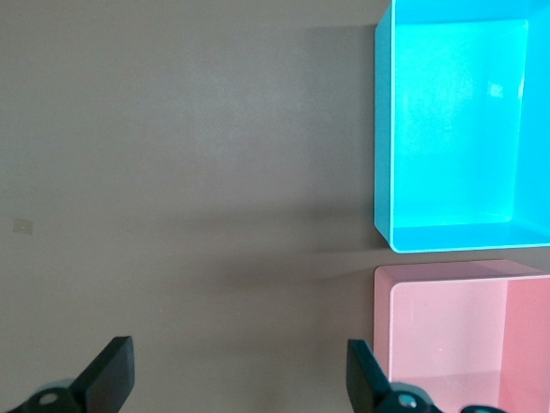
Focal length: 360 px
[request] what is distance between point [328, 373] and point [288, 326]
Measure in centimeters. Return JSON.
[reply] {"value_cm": 11.0}
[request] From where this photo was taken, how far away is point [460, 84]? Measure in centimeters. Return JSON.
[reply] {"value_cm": 54.3}
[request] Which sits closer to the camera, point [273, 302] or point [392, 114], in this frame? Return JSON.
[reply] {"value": "point [392, 114]"}
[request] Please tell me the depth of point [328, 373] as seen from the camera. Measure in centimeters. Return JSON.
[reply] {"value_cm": 60.6}
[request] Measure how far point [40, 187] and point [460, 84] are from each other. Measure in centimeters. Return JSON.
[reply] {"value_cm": 64.9}
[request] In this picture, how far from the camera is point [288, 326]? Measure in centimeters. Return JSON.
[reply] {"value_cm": 59.1}
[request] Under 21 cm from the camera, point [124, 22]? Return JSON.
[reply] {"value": false}
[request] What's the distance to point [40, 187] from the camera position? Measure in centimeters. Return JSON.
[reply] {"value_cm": 54.3}
